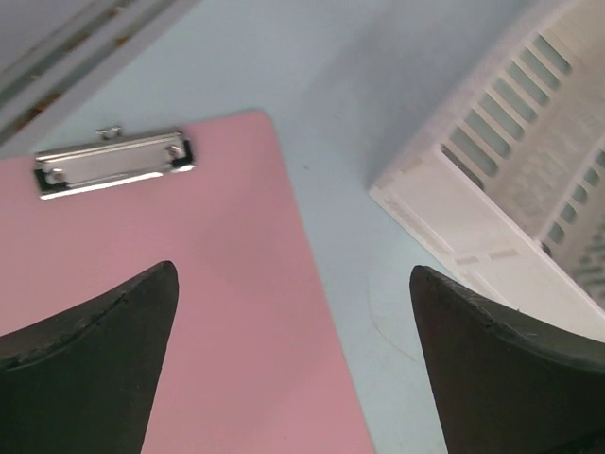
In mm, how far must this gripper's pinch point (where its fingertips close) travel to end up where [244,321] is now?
131

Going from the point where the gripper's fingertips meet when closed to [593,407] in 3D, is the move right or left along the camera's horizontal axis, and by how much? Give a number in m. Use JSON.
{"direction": "right", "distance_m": 0.046}

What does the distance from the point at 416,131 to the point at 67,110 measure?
0.859ft

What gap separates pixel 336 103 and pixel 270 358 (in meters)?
0.196

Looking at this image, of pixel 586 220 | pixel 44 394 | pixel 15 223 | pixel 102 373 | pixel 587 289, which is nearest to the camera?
pixel 44 394

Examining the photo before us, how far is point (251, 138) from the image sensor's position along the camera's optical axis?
0.293 meters

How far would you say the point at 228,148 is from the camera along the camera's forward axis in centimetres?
28.7

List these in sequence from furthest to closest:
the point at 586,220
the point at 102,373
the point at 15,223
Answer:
the point at 586,220 > the point at 15,223 > the point at 102,373

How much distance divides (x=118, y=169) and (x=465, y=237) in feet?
0.760

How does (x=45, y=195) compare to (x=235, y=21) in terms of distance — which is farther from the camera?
(x=235, y=21)

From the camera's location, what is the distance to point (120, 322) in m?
0.102

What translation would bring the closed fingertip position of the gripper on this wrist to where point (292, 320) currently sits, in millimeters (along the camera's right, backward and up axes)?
(-3, -126, -45)

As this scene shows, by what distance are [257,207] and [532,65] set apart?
0.288m

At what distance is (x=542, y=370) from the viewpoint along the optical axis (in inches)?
2.78

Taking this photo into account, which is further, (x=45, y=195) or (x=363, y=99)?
(x=363, y=99)

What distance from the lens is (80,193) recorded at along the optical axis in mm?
256

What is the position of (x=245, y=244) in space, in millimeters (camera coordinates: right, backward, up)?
(-39, -277, -12)

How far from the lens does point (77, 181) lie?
0.835ft

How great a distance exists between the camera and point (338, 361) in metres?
0.278

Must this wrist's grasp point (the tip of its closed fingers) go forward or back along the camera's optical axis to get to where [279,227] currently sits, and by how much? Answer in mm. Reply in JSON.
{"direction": "forward", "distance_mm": 136}

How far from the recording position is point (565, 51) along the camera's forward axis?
381mm

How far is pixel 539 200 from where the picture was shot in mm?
343

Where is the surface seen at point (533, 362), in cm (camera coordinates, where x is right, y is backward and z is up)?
(4.1, -7.3, -2.4)

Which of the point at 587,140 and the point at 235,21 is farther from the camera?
the point at 587,140

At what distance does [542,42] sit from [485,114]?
0.350 ft

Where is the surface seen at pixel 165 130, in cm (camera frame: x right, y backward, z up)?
(-9.3, -27.4, 6.5)

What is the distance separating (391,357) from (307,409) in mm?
69
